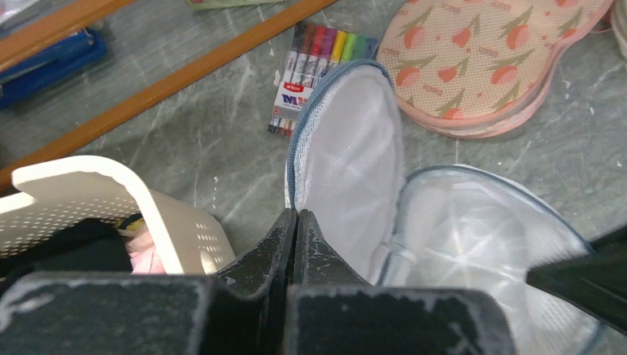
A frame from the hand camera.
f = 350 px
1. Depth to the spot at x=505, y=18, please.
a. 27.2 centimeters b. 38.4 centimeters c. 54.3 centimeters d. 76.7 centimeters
b. 38.4 centimeters
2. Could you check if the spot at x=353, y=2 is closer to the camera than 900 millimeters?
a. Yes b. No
a. Yes
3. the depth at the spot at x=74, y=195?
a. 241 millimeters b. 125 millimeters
a. 241 millimeters
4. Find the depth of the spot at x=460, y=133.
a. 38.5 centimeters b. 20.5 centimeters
a. 38.5 centimeters
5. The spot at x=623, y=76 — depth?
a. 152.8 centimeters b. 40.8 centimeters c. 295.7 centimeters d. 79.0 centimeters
b. 40.8 centimeters
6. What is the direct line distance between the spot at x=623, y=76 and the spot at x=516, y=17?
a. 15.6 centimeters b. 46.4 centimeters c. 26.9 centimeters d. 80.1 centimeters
a. 15.6 centimeters
